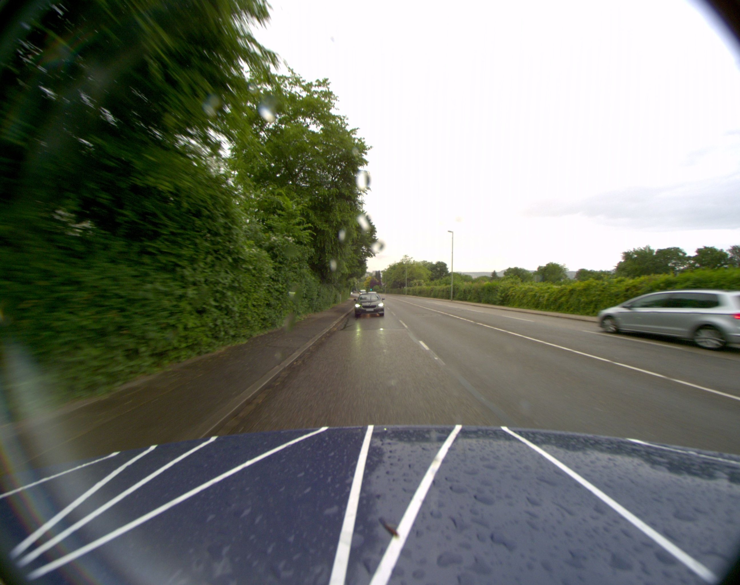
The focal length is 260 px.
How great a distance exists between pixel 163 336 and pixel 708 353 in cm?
1290

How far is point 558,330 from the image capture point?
10785mm

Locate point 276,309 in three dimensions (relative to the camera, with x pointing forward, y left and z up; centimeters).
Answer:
(962, 353, -51)

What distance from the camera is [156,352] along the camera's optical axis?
171 inches

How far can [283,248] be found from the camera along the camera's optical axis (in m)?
9.41

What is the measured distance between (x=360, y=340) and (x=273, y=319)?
3178 millimetres

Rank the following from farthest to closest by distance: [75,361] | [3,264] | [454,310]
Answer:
[454,310] > [75,361] > [3,264]

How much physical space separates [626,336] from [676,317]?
246 cm

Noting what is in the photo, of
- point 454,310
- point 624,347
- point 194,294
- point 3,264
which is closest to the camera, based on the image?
point 3,264

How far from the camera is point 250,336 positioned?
304 inches

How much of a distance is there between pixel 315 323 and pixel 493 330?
26.7ft

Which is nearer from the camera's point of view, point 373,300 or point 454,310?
point 373,300

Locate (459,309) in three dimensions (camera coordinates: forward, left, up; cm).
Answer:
(2229, -758, -123)

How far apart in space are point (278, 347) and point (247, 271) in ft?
7.85

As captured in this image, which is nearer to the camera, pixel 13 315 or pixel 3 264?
pixel 13 315

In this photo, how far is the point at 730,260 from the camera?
54.9 metres

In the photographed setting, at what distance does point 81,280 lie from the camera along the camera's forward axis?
3.20 meters

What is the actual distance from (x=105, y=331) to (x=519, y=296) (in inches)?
1033

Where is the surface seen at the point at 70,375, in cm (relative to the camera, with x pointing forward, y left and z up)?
(304, 353, -94)

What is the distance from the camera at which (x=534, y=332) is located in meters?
9.90

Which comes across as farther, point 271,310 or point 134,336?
point 271,310

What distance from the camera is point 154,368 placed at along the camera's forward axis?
4.73 metres

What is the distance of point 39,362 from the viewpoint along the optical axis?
2.85 metres
